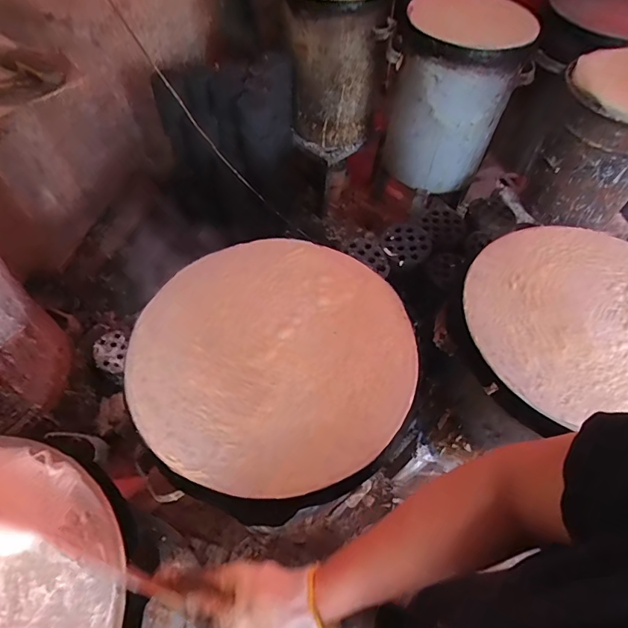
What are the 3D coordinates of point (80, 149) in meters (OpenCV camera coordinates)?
(-0.863, -0.606, 1.593)

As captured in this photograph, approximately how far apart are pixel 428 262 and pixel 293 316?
34.5 centimetres

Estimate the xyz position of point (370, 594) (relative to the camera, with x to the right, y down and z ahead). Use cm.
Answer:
(4.9, 24.5, 37.0)

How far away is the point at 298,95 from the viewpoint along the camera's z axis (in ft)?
5.490

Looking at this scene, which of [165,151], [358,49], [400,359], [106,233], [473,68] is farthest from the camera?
[165,151]

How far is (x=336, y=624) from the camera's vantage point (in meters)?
0.369

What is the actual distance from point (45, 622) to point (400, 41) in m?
1.668

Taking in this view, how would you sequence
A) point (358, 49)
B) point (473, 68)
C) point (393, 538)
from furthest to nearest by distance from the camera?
point (358, 49)
point (473, 68)
point (393, 538)

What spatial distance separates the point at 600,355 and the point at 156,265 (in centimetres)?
170.4

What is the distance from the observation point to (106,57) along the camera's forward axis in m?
1.611

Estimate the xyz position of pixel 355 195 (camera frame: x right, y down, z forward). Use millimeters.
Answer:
(204, -585, 2100)

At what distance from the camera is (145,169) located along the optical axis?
6.368 feet

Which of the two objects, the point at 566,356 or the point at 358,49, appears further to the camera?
the point at 358,49

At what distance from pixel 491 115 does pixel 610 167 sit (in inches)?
19.82

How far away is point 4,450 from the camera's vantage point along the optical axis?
497 mm

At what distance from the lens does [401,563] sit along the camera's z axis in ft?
1.210

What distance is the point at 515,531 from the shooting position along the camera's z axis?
0.336 metres

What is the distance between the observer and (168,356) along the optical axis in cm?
56.9

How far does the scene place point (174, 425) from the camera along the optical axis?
0.515m

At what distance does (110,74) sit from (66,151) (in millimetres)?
380

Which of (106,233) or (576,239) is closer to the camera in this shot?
(576,239)

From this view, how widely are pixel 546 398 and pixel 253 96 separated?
3.864 feet

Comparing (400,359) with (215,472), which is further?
(400,359)
